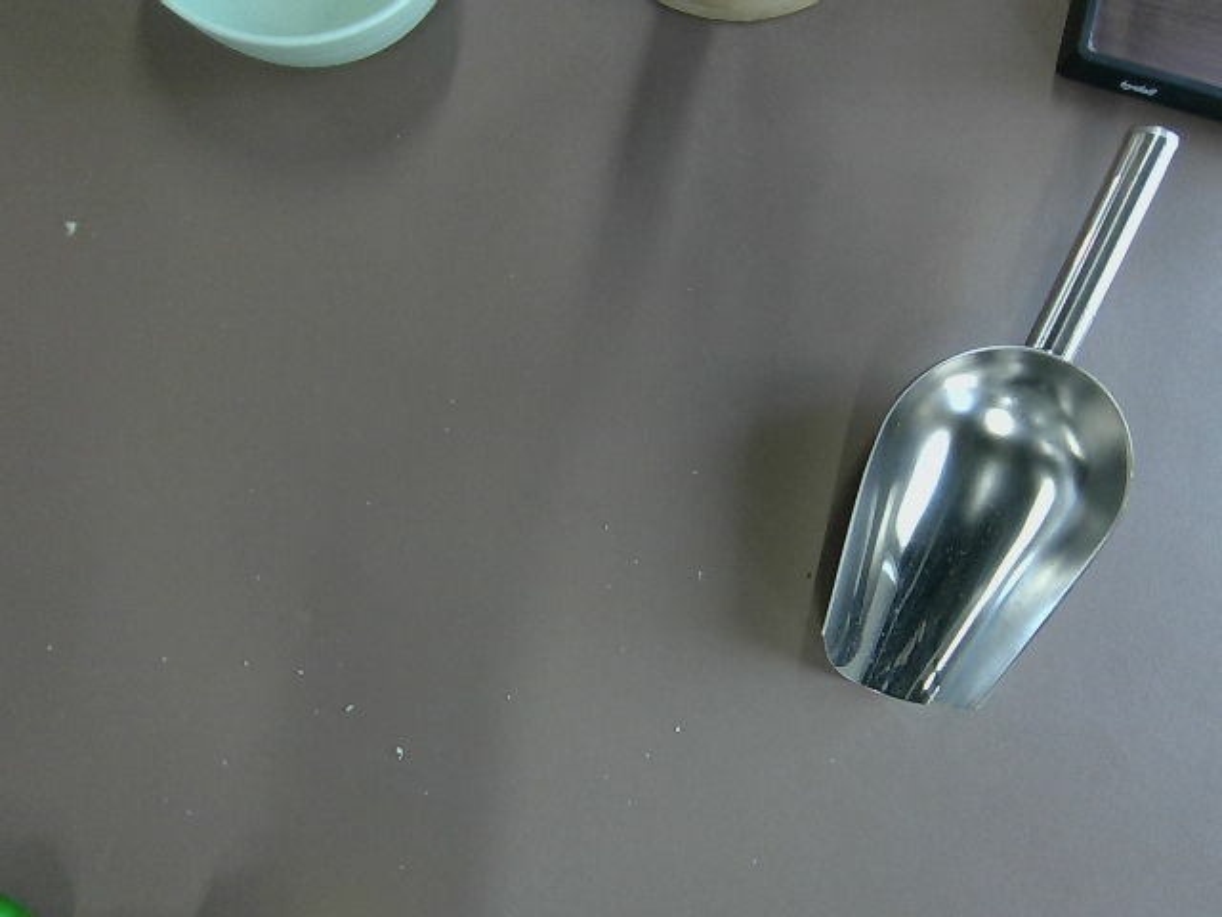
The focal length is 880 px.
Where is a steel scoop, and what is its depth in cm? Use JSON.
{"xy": [999, 469], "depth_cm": 35.0}
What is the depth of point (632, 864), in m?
0.357
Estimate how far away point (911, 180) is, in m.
0.378
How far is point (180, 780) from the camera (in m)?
0.353
